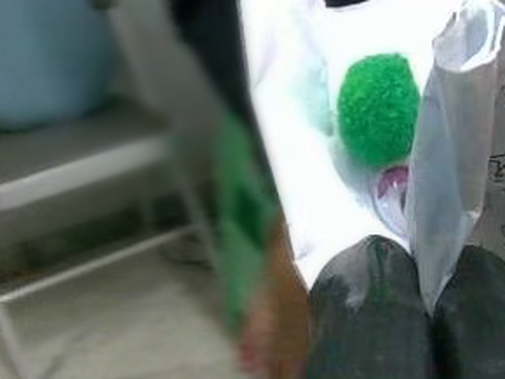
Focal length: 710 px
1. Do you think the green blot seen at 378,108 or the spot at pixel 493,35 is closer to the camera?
the spot at pixel 493,35
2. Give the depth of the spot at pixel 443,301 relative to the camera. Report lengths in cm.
7.7 cm
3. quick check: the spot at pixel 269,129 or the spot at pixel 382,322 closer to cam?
the spot at pixel 382,322
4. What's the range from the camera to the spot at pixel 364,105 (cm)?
11.7 cm
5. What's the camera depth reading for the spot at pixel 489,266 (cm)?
8.3 cm
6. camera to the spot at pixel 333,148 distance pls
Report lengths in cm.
12.0 cm
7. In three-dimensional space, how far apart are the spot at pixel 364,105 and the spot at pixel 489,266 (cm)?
4.3 cm
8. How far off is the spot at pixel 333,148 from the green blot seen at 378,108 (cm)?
1.0 cm
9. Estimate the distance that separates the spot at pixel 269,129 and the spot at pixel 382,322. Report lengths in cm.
5.7 cm
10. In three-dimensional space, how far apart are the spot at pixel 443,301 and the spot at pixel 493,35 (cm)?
3.2 cm
